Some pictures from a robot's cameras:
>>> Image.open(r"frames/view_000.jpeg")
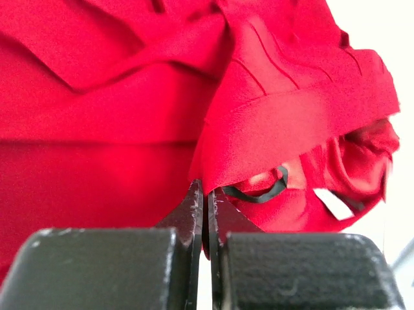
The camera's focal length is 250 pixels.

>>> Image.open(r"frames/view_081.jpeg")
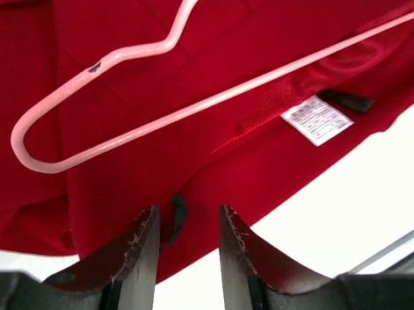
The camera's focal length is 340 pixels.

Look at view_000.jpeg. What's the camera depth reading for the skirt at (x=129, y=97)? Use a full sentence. The z-distance from the camera to the skirt at (x=129, y=97) is 18.4 cm.
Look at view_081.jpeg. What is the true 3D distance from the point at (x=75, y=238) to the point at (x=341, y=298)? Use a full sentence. The distance separating the point at (x=75, y=238) and the point at (x=341, y=298) is roughly 15.5 cm.
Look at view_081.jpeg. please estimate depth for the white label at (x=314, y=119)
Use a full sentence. The camera is separated from the white label at (x=314, y=119) by 21.1 cm.
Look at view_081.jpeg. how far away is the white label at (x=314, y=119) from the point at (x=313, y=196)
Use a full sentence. A string stretched from the point at (x=313, y=196) to the white label at (x=314, y=119) would measure 6.3 cm.
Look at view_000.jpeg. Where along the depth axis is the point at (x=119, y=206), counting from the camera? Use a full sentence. Relative to the camera, the point at (x=119, y=206) sits at a depth of 17.6 cm.
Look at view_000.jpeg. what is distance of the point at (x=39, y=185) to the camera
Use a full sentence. The picture puts the point at (x=39, y=185) at a depth of 16.0 cm.
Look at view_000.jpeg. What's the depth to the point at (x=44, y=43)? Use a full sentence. From where the picture was taken, the point at (x=44, y=43) is about 17.3 cm away.
